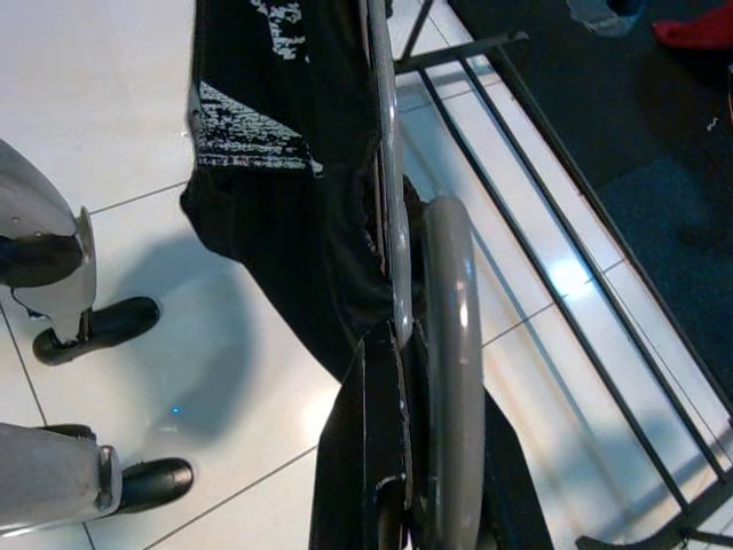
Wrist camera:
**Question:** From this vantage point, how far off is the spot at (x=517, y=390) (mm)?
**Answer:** 877 mm

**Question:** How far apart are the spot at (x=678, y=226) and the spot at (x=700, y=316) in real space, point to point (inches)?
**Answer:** 8.4 in

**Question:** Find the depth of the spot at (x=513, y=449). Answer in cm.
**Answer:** 7.3 cm

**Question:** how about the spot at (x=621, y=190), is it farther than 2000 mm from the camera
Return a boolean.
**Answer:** false

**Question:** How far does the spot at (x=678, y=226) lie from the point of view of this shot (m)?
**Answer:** 1.068 m

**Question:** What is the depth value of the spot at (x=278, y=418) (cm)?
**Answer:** 75.9 cm

